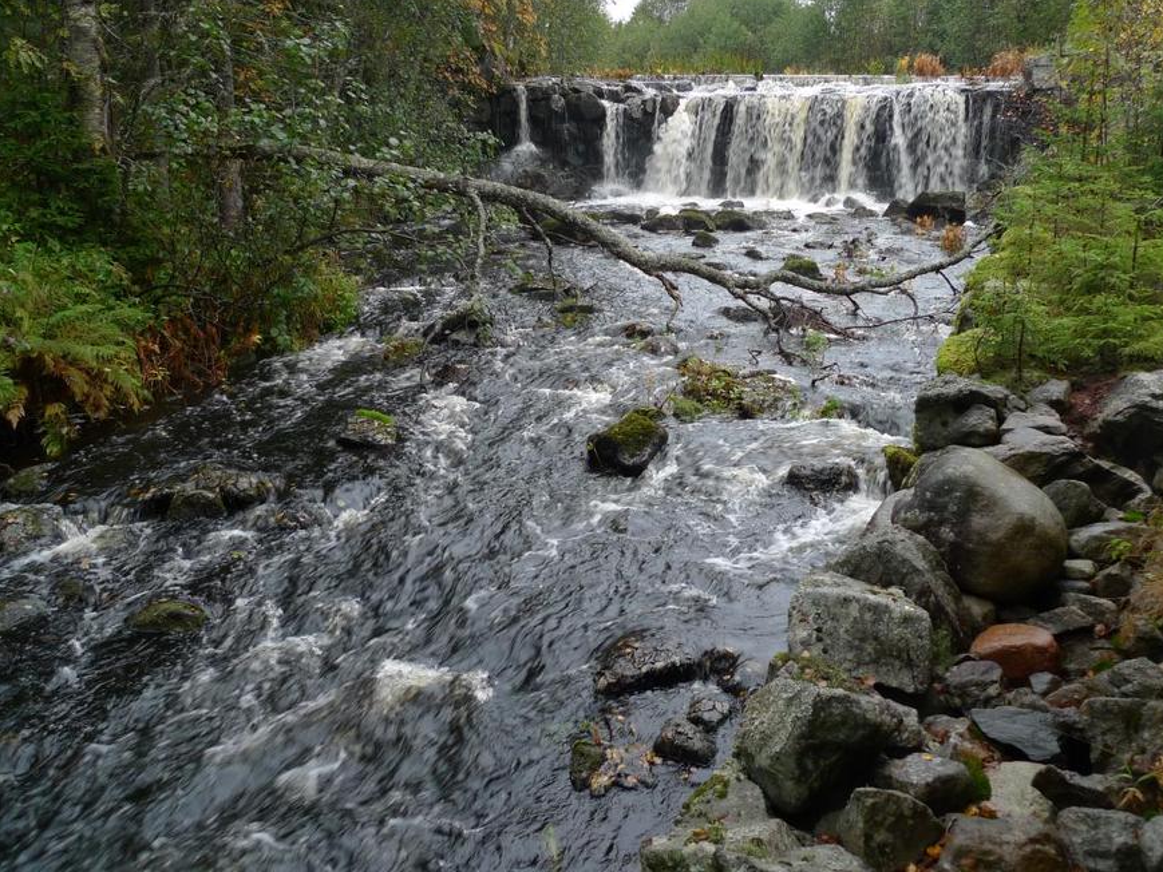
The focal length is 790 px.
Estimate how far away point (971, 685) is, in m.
4.539
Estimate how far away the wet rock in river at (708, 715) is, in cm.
512.1
